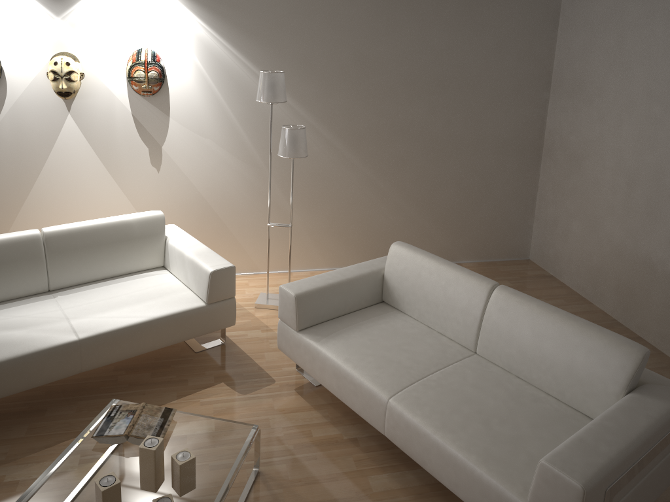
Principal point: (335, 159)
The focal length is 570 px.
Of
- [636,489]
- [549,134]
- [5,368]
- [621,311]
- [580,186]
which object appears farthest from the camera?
[549,134]

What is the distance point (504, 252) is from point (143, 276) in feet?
10.3

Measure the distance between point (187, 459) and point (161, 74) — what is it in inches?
107

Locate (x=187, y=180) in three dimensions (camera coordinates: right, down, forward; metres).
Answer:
(-1.12, 0.16, 4.34)

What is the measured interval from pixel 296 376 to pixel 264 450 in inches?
24.1

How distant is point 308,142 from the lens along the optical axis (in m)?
4.49

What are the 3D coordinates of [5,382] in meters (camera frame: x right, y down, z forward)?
(-1.54, 1.04, 2.67)

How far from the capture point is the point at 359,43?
441cm

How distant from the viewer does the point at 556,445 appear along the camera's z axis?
7.35 ft

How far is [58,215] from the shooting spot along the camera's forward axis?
418 cm

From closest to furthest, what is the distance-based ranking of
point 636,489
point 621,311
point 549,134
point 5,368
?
point 636,489, point 5,368, point 621,311, point 549,134

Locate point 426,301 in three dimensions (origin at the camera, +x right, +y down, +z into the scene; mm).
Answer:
(499, 774, 3113)

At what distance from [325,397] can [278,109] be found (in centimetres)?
214

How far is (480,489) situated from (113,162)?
3214 millimetres

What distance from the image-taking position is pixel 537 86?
15.9ft

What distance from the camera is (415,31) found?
14.7 ft

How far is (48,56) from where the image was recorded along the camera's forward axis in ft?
12.9

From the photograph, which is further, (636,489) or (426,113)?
(426,113)

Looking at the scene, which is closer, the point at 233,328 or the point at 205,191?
the point at 233,328

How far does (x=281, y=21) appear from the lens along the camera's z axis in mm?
4240

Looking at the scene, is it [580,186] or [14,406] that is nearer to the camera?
[14,406]

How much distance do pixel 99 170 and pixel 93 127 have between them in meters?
0.32

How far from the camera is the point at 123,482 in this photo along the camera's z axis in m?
2.15
